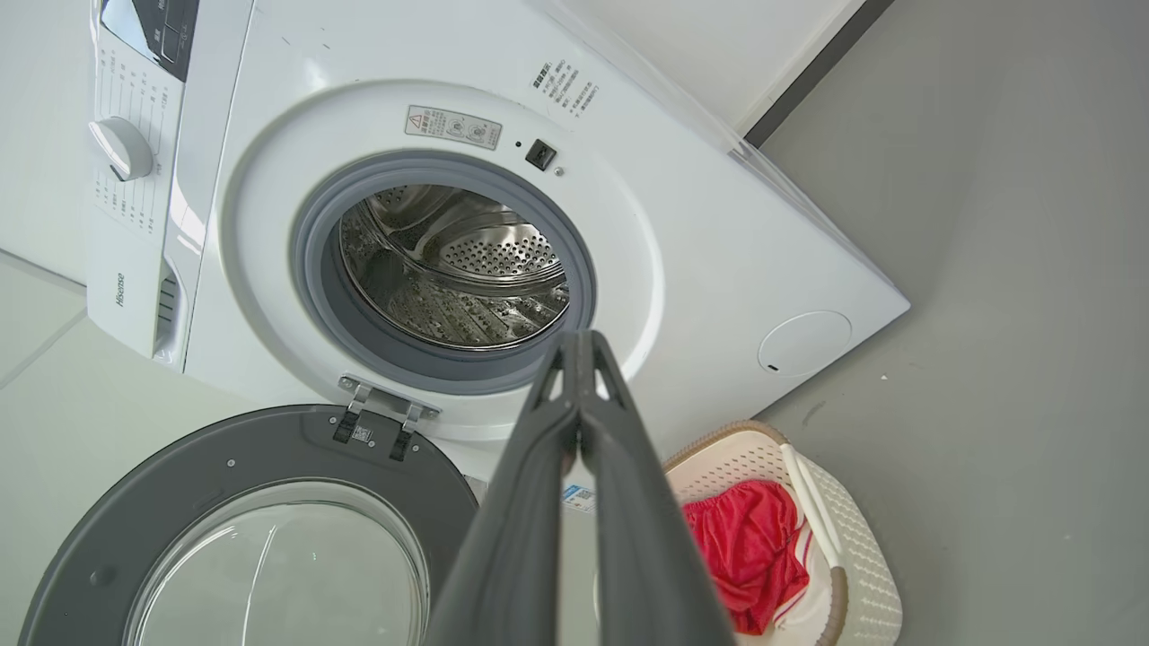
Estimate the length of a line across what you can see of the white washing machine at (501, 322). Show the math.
Physical size ≈ 96.9 cm
Opposite edges: (95, 322), (889, 322)
Size in the image = 889 − 95 = 794 px
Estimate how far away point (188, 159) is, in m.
0.399
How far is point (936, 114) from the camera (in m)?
0.625
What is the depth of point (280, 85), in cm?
35.6
